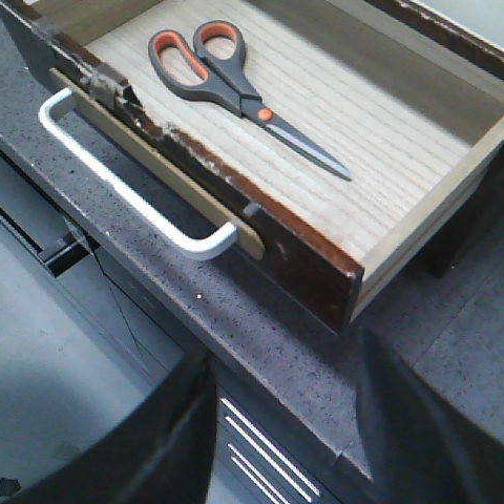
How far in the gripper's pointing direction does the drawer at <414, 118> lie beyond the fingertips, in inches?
11.5

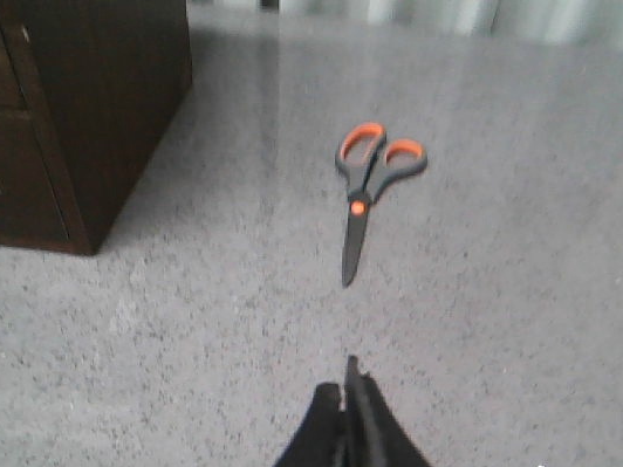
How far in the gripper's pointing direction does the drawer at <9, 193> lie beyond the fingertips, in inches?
9.9

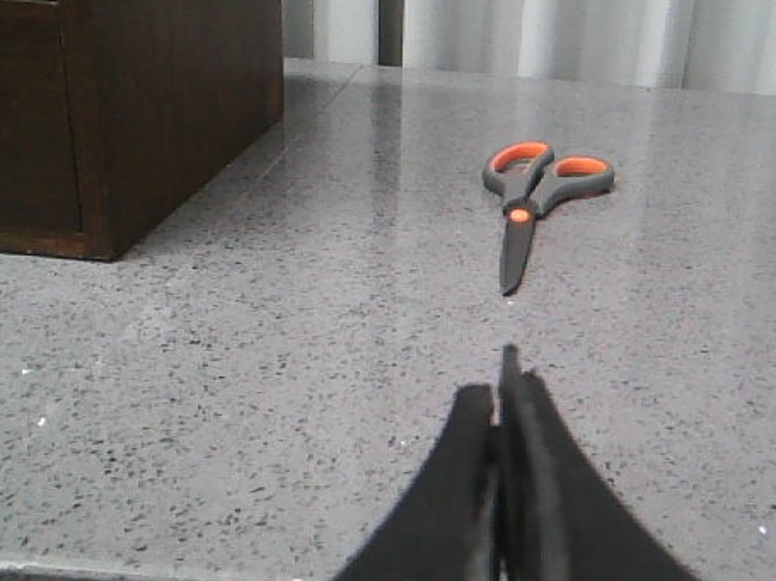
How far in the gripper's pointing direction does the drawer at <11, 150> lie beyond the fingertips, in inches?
9.5

